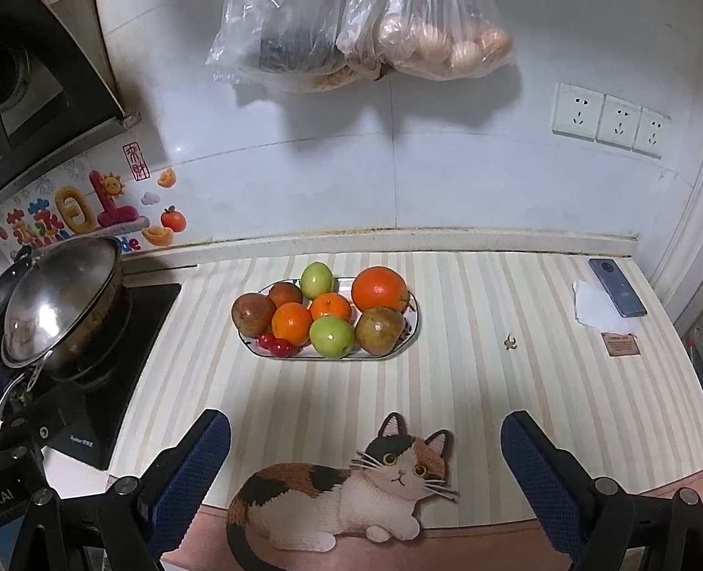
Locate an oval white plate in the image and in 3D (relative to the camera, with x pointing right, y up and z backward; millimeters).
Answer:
(251, 344), at (-151, -87, -491)

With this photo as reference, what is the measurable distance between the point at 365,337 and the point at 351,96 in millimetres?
353

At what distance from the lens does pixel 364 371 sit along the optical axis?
1.527ft

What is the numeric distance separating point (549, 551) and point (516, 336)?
32.1cm

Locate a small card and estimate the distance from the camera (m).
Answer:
(622, 344), 0.431 m

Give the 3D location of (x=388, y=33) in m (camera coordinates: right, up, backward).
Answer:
(0.039, 0.290, -0.309)

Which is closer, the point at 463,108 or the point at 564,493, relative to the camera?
the point at 564,493

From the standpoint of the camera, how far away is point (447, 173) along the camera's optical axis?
1.764ft

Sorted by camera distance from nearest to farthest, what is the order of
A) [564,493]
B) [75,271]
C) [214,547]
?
[564,493] < [214,547] < [75,271]

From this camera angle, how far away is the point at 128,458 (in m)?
0.38

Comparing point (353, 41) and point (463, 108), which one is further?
point (463, 108)

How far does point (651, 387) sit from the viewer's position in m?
0.36

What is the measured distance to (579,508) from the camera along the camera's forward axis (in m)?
0.06

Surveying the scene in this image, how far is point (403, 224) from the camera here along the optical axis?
2.029ft

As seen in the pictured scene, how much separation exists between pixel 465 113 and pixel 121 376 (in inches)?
28.37

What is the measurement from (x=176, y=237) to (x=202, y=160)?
20.7 centimetres

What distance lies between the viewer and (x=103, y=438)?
15.87 inches

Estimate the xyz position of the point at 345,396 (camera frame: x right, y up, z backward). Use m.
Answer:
(-0.008, -0.148, -0.440)

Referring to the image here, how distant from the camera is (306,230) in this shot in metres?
0.64

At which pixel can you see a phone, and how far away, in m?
[618,287], 0.511 m
